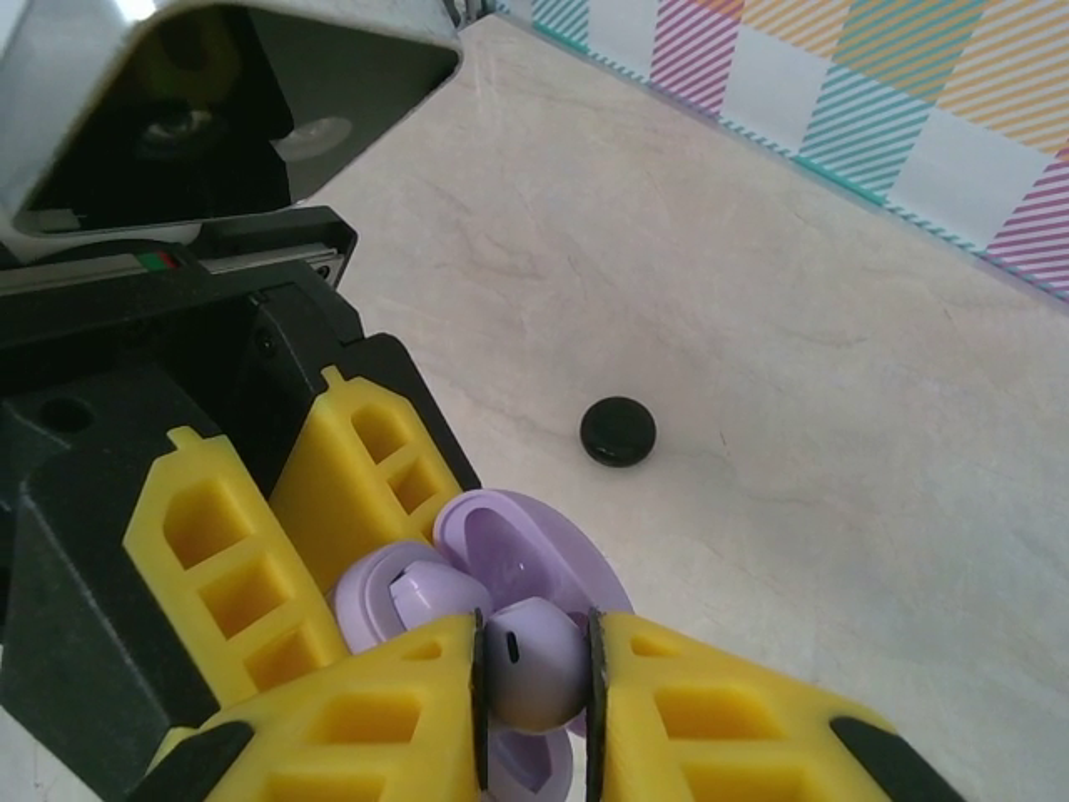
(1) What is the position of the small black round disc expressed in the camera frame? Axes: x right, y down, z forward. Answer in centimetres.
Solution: (6.0, 1.7, 42.6)
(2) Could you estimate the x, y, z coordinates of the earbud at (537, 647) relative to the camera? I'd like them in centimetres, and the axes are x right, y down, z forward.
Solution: (0.1, 3.1, 8.3)
